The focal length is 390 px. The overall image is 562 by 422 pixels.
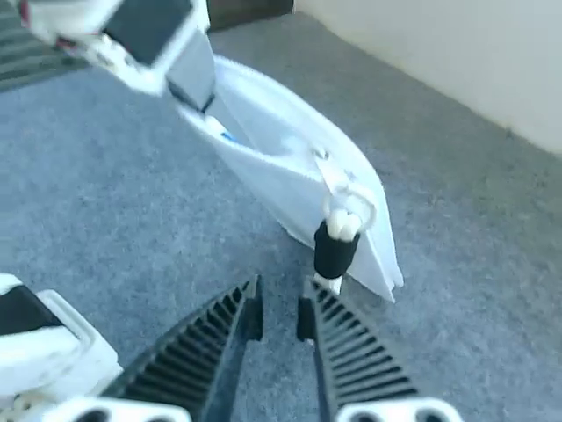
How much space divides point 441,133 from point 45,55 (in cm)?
57.6

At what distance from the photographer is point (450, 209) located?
1.312 ft

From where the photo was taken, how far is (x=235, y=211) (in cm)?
38.8

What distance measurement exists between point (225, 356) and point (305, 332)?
3.3 cm

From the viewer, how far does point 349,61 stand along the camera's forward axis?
614 millimetres

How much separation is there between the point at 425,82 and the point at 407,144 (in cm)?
15.3

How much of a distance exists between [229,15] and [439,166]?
1.590ft

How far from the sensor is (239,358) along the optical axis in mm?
107

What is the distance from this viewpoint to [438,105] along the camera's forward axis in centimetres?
53.6

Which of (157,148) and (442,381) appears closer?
(442,381)

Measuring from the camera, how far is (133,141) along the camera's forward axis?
45.9 centimetres

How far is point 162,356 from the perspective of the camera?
0.089 meters

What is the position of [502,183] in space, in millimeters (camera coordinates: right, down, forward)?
(229, -30, 431)

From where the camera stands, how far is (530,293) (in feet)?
1.097

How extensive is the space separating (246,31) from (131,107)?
0.926 ft

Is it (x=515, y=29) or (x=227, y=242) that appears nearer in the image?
(x=227, y=242)

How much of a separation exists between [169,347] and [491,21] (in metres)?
0.518

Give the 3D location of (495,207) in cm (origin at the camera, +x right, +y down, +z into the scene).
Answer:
(20.7, -0.4, 40.4)

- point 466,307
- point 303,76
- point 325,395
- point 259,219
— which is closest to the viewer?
point 325,395

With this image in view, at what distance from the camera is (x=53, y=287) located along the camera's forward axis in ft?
1.077

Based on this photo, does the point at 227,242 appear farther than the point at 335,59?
No

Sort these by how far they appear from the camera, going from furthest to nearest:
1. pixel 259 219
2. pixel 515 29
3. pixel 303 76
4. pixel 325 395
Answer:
pixel 303 76
pixel 515 29
pixel 259 219
pixel 325 395

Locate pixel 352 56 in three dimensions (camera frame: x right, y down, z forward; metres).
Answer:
(0.096, -0.244, 0.626)
